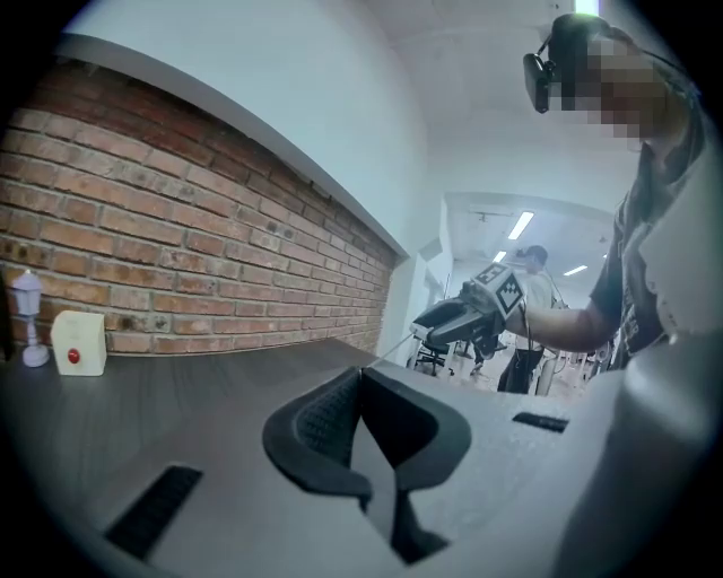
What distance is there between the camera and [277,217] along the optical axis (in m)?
0.55

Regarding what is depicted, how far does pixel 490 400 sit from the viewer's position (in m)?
0.48

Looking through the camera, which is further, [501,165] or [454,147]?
[454,147]

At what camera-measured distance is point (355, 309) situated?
1.08m

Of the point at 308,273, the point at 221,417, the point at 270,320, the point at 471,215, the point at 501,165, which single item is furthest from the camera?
the point at 471,215

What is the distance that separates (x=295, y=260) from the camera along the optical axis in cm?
65.4

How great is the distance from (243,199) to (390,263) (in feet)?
3.85

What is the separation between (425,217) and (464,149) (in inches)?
38.09

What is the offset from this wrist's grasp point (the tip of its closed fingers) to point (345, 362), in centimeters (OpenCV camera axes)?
(-6.9, 25.6, 53.3)

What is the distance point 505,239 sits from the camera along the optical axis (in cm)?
328.5

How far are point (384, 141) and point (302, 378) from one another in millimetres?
1226

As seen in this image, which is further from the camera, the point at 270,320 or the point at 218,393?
the point at 270,320

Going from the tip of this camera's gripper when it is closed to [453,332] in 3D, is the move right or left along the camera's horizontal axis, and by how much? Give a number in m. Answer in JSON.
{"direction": "right", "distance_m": 0.143}

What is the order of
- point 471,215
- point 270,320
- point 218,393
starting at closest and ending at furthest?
1. point 218,393
2. point 270,320
3. point 471,215

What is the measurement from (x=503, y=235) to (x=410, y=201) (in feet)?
11.33

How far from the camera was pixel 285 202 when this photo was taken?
0.57 m

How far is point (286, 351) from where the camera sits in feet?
2.00

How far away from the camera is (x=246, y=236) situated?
0.48 metres

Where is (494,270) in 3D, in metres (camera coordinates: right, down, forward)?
(0.241, -0.027, 0.262)

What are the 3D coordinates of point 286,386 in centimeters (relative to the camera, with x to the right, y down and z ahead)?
(-20.1, 27.7, 40.4)

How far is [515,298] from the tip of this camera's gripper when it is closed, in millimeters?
283

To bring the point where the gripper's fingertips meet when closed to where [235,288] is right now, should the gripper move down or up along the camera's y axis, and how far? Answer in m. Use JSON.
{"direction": "up", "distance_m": 0.043}

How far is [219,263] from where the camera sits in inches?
16.58

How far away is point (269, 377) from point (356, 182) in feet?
2.61

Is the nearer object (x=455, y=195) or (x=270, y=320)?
(x=270, y=320)

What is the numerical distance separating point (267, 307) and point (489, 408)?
873 millimetres

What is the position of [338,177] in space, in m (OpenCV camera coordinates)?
(-0.084, -0.411, 0.587)
